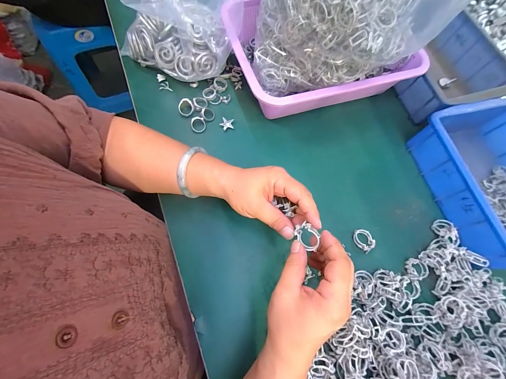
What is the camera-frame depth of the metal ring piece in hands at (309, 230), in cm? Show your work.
Edge pixels: (295, 225), (317, 250)
Real span across the view ≈ 3.5 cm
Apparent span = √((317 − 295)² + (250 − 225)²) = 33 px
Focal length ≈ 230 px
Distance from the camera = focal length × real span ÷ apparent span = 230 × 3.5 ÷ 33 = 24.4 cm
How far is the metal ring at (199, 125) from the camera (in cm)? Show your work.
Edge pixels: (198, 116), (198, 133)
Real span across the view ≈ 2.8 cm
Apparent span = 133 − 116 = 17 px
Distance from the camera = focal length × real span ÷ apparent span = 230 × 2.8 ÷ 17 = 37.9 cm
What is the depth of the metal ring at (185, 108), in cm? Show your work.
Edge pixels: (186, 98), (186, 117)
Real span across the view ≈ 3.1 cm
Apparent span = 117 − 98 = 19 px
Distance from the camera = focal length × real span ÷ apparent span = 230 × 3.1 ÷ 19 = 37.5 cm
